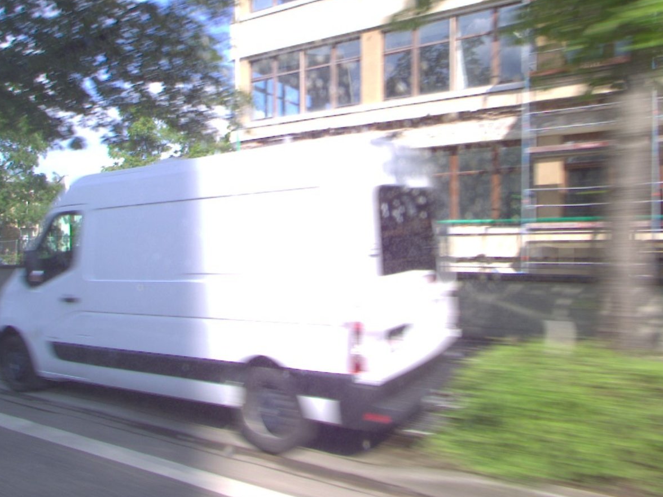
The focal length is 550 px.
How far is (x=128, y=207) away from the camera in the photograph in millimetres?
5229

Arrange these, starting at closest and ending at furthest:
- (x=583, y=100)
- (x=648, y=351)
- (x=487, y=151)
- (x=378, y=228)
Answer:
(x=583, y=100)
(x=378, y=228)
(x=648, y=351)
(x=487, y=151)

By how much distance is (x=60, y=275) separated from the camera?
575 centimetres

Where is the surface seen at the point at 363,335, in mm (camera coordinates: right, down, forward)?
(289, 788, 5184)

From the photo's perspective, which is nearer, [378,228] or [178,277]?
[178,277]

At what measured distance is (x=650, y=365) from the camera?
23.2ft

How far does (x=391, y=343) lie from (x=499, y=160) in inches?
600

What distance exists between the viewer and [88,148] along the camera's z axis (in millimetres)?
12738

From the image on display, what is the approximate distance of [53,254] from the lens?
5829 mm

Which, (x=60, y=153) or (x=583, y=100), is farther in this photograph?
(x=60, y=153)

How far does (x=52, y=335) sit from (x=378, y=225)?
364 centimetres

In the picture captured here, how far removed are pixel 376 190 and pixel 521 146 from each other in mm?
12711

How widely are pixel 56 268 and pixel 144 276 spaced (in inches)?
53.9

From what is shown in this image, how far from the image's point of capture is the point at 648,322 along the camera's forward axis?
24.4 feet

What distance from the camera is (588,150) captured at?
48.3 feet

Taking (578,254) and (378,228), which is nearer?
(378,228)

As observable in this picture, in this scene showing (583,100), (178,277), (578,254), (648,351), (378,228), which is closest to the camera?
(583,100)

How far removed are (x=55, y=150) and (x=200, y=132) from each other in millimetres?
2427

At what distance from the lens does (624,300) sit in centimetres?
757

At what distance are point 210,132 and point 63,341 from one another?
16.0ft

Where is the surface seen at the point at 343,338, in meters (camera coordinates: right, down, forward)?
(0.11, 0.79, 5.06)

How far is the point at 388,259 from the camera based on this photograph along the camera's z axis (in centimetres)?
580

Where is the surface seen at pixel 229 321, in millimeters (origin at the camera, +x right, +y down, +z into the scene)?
(-842, 577, 4543)
